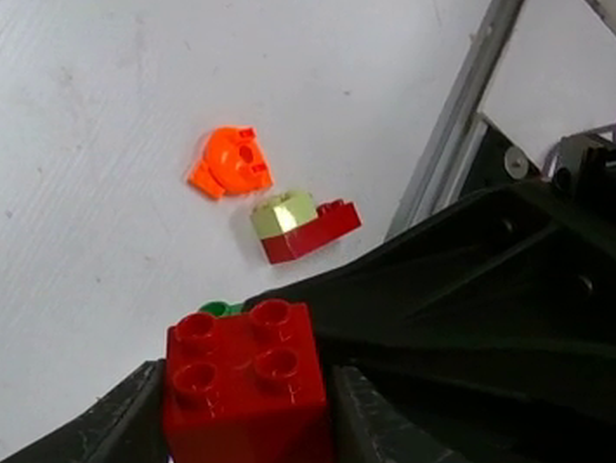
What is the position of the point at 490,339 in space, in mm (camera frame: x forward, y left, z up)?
(143, -38, -23)

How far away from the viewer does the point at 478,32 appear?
626 millimetres

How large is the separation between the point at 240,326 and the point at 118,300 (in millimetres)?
294

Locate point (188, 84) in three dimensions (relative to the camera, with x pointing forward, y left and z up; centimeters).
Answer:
(46.2, 8.0, 9.8)

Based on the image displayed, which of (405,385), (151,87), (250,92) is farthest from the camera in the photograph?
(250,92)

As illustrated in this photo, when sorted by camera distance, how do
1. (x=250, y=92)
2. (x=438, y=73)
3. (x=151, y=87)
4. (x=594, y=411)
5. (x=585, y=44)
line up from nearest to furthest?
(x=594, y=411) → (x=151, y=87) → (x=250, y=92) → (x=438, y=73) → (x=585, y=44)

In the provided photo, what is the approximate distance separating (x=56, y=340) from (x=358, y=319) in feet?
0.94

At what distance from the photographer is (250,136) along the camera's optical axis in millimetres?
462

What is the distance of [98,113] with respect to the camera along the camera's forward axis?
1.396 feet

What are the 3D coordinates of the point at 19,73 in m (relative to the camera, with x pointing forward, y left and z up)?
(0.403, 0.170, 0.093)

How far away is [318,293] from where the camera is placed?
0.17m

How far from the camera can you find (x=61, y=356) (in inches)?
15.42

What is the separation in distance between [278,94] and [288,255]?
4.77 inches

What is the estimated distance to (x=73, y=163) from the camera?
41.3 centimetres

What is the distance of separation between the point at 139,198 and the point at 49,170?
57 millimetres

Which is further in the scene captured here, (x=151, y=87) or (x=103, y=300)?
(x=151, y=87)

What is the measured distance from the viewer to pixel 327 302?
0.540ft

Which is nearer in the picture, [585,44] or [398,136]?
[398,136]

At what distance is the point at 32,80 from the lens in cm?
40.6

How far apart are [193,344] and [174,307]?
0.31 metres

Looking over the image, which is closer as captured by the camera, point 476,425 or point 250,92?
point 476,425

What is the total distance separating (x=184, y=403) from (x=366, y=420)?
39 mm

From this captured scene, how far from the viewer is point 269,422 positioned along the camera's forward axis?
0.409 feet
